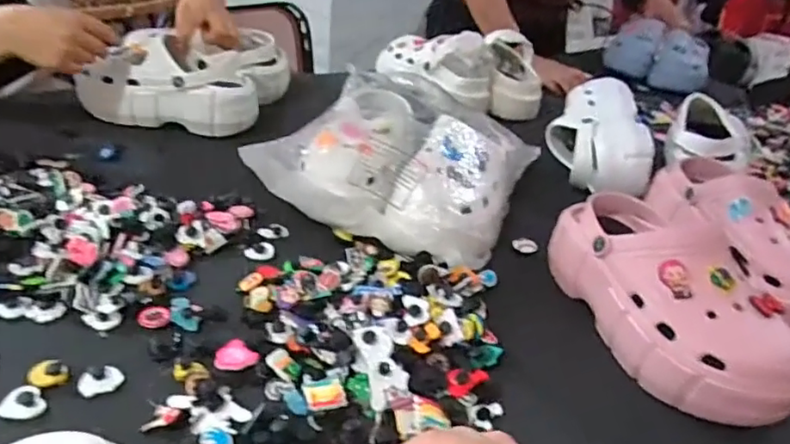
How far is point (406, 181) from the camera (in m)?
0.654
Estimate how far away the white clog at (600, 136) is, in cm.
82.3
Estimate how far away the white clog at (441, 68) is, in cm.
104.5
